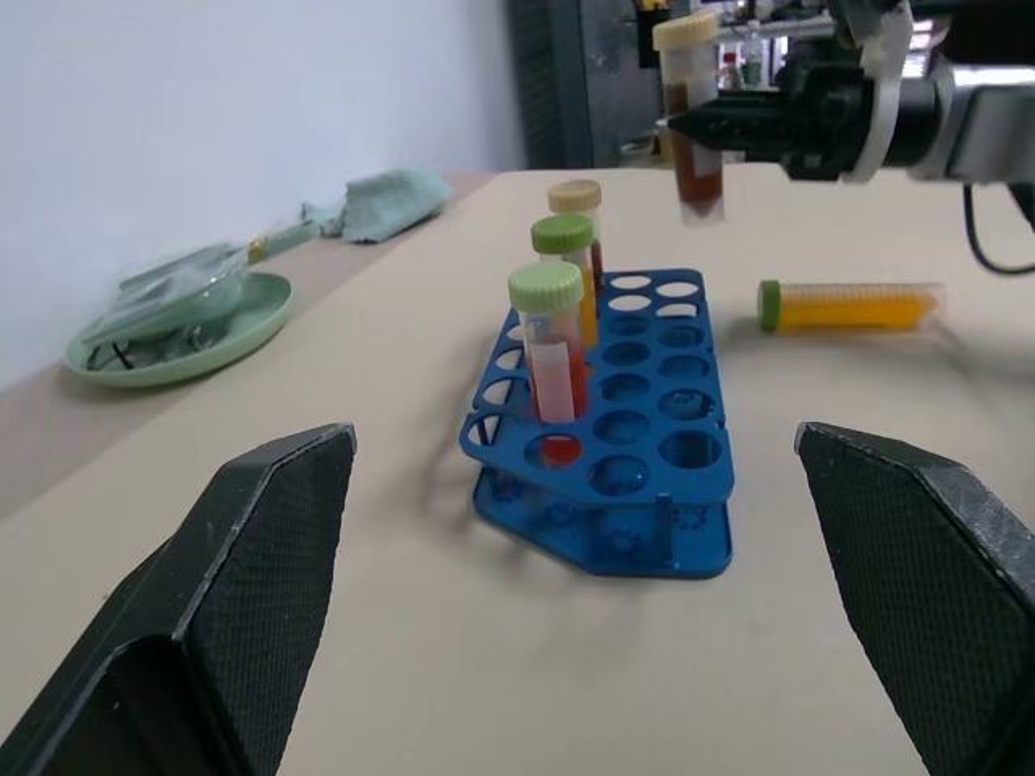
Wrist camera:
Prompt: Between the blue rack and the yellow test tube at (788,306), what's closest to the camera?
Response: the blue rack

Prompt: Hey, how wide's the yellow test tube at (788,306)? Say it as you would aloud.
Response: thirty-two millimetres

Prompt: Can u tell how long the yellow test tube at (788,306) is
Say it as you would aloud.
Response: one hundred fifteen millimetres

